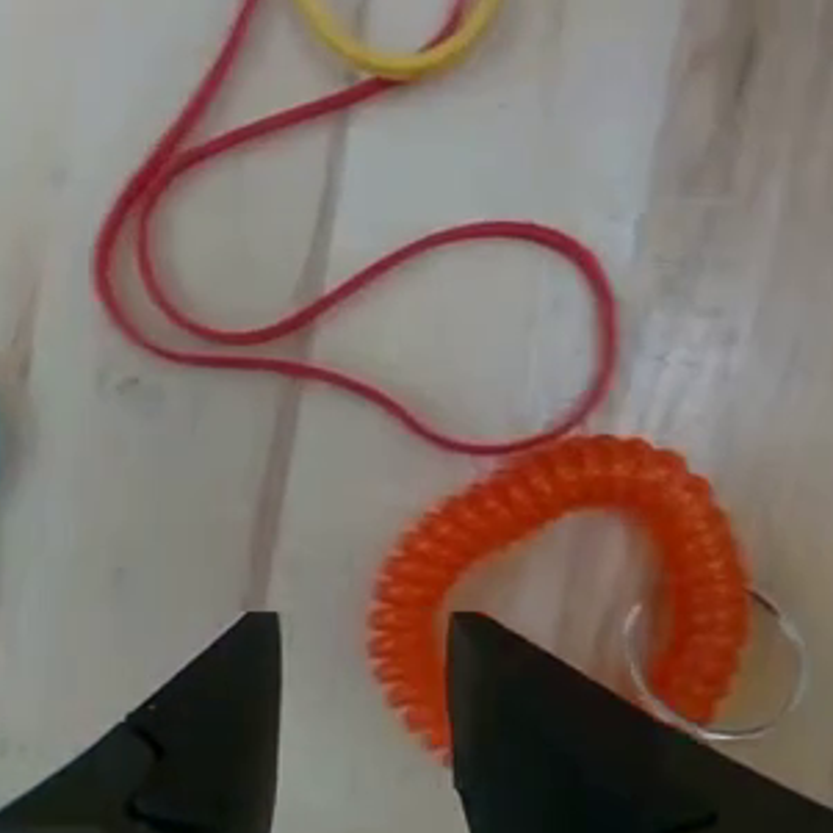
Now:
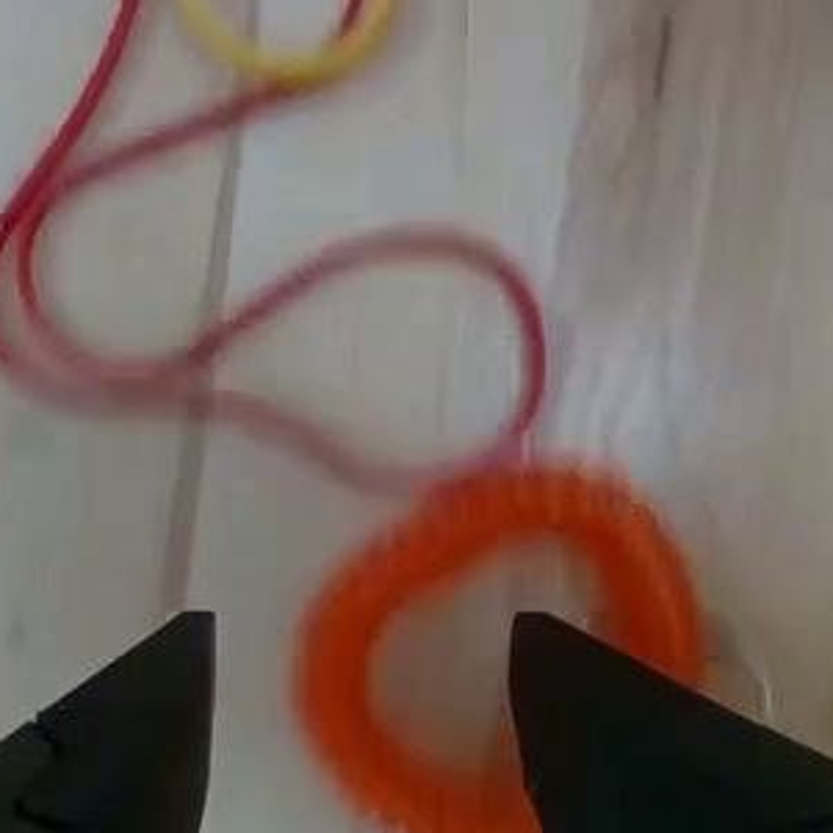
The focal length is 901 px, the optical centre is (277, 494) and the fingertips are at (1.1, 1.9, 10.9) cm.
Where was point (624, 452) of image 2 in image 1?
[683, 433]
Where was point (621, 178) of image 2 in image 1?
[699, 174]
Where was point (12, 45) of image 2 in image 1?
[139, 34]
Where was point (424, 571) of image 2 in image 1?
[493, 539]
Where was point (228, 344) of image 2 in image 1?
[325, 317]
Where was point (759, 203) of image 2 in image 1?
[829, 205]
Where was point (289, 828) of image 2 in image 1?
[359, 767]
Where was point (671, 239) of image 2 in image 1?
[743, 235]
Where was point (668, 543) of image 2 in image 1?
[720, 520]
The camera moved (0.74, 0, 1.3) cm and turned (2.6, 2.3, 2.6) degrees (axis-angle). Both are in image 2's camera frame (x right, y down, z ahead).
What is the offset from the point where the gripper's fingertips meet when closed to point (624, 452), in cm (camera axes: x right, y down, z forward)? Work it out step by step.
Same point in image 1: (683, 433)
Lens distortion: small, but there's too little parallax to triangulate reliably
Depth ≈ 11.8 cm
Right of the camera = (x − centre x) × depth ÷ focal length = (624 − 277) × 11.8 ÷ 901 = 4.5 cm
Down from the camera = (y − centre y) × depth ÷ focal length = (452 − 494) × 11.8 ÷ 901 = -0.6 cm
From the fingertips = (right, down, depth) − fingertips = (4.5, -0.6, 11.8) − (1.1, 1.9, 10.9) = (3.4, -2.5, 0.9) cm
Between the fingers? no
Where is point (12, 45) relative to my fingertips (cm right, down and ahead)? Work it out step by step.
Same point in image 1: (139, 34)
Lens distortion: small
With the camera's turn undone = (139, 34) rotated by (-2.6, -2.3, -2.6) degrees = (86, 89)
Parallax in x = 86 − 12 = 74 px
Pixels from centre = 86 − 277 = -191 px
Depth = (focal length × move right − pixels from centre × move ahead) ÷ parallax = (901 × 0.74 − (-191) × 1.3) ÷ 74 = (666.74 − (-248.3)) ÷ 74 = 915.04 ÷ 74 = 12.4 cm
Right of the camera = (x − centre x) × depth ÷ focal length = (12 − 277) × 12.4 ÷ 901 = -3.6 cm
Down from the camera = (y − centre y) × depth ÷ focal length = (45 − 494) × 12.4 ÷ 901 = -6.2 cm
From the fingertips = (right, down, depth) − fingertips = (-3.6, -6.2, 12.4) − (1.1, 1.9, 10.9) = (-4.7, -8.1, 1.5) cm
Between the fingers? no
